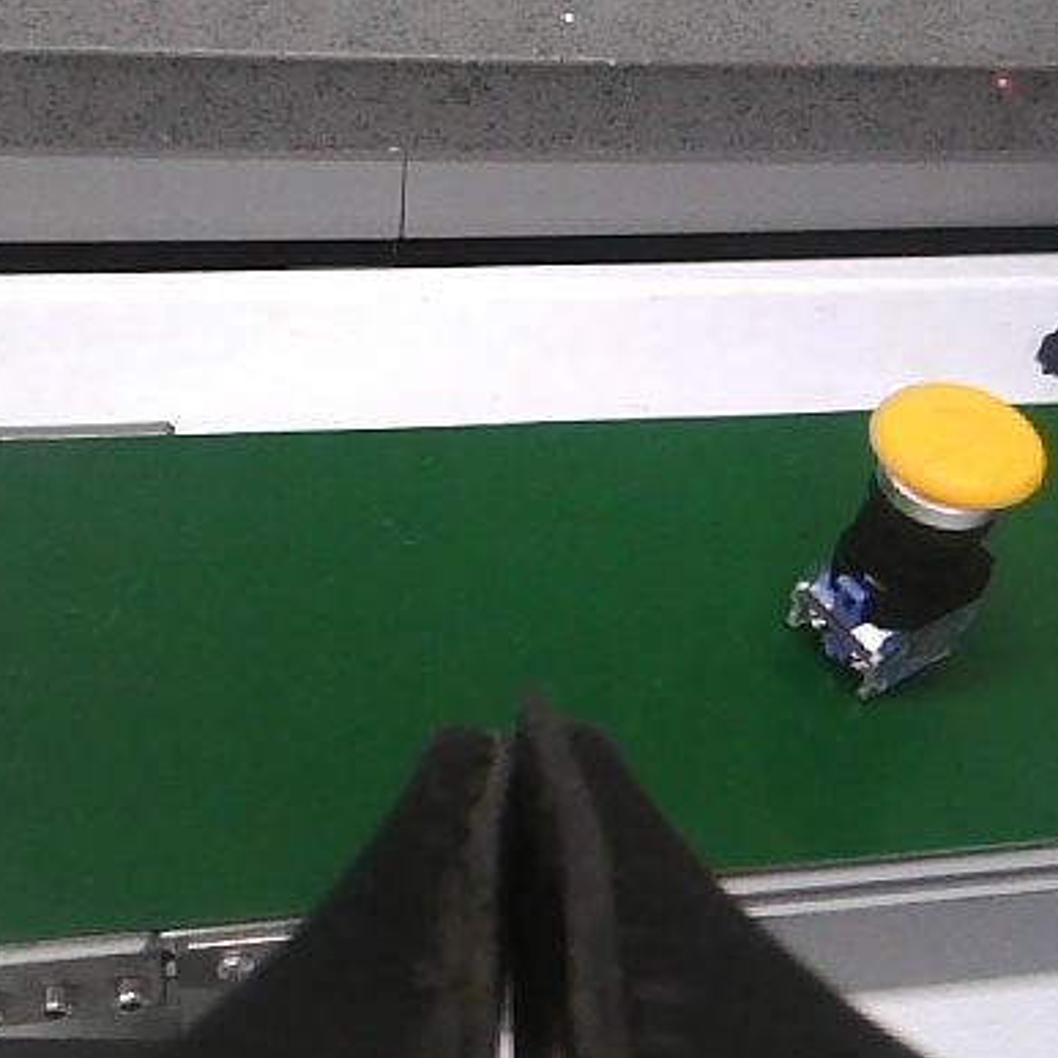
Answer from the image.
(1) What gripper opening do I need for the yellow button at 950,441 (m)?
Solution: Approx. 0.038 m.
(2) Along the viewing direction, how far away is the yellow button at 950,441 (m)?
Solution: Approx. 0.301 m.
